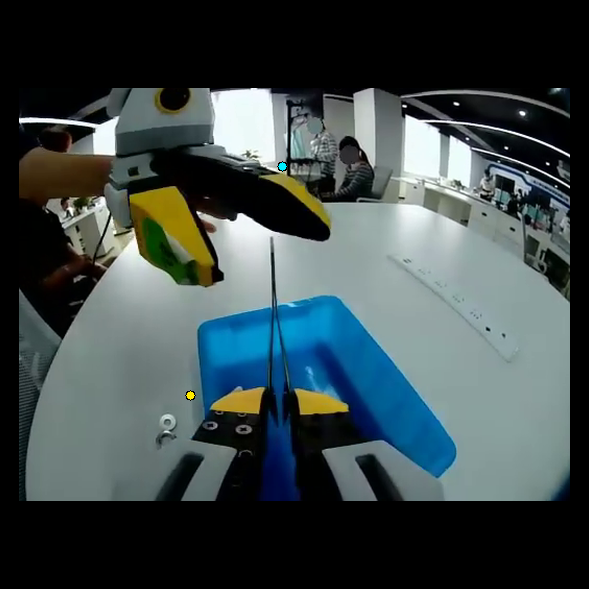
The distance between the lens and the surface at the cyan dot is 366.6 centimeters.
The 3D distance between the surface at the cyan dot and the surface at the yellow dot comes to 430.6 centimeters.
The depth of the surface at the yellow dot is 16.1 centimeters.
